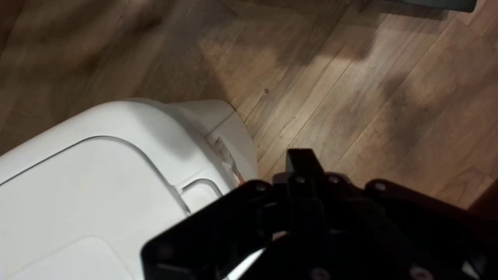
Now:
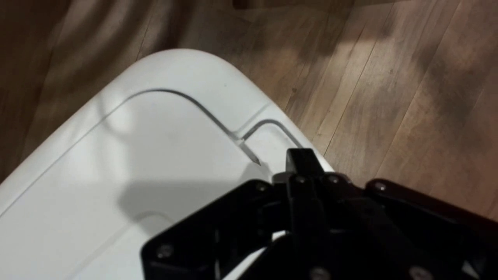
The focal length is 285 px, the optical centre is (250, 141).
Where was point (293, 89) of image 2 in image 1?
[265, 90]
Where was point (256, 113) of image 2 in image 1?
[194, 173]
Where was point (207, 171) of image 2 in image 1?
[145, 213]
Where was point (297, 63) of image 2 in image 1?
[274, 66]
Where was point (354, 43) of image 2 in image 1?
[331, 59]
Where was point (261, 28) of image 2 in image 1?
[247, 23]
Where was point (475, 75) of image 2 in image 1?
[428, 113]
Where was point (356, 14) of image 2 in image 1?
[340, 32]
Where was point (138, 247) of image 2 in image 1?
[78, 259]
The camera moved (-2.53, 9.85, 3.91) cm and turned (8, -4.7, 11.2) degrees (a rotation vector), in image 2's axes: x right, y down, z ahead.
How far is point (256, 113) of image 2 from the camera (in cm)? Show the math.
Same point in image 1: (194, 173)
Lens distortion: small
Without the rotation = (194, 173) rotated by (-8, 4.7, -11.2) degrees = (228, 222)
Disparity in y = 222 - 113 = 109 px
Pixels from centre = 222 - 141 = 81 px
Depth = (focal length × move down - pixels from centre × move ahead) / disparity = (285 × 9.85 - 81 × 3.91) / 109 = (2807.25 - 316.71) / 109 = 2490.54 / 109 = 22.8 cm
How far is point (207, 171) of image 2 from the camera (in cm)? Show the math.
Same point in image 1: (145, 213)
Lens distortion: small
Without the rotation = (145, 213) rotated by (-8, 4.7, -11.2) degrees = (186, 272)
Disparity in y = 272 - 171 = 101 px
Pixels from centre = 272 - 141 = 131 px
Depth = (focal length × move down - pixels from centre × move ahead) / disparity = (285 × 9.85 - 131 × 3.91) / 101 = (2807.25 - 512.21) / 101 = 2295.04 / 101 = 22.7 cm
